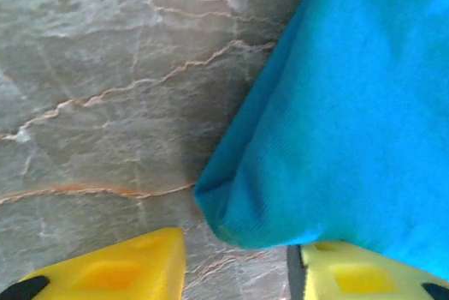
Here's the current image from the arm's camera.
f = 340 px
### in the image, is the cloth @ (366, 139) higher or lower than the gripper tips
Higher.

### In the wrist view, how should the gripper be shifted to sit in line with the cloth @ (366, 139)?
Right 36 mm / up 28 mm.

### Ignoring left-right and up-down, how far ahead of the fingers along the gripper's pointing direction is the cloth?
Roughly 13 mm.

